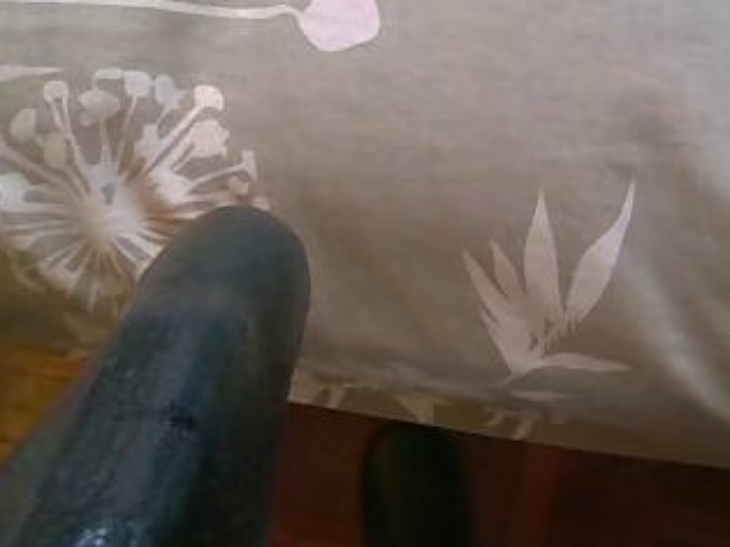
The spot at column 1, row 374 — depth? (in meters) 0.729 m.
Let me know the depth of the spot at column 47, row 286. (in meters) 0.286 m.
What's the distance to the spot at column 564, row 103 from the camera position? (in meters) 0.253 m.
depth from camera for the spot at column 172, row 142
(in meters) 0.267 m.
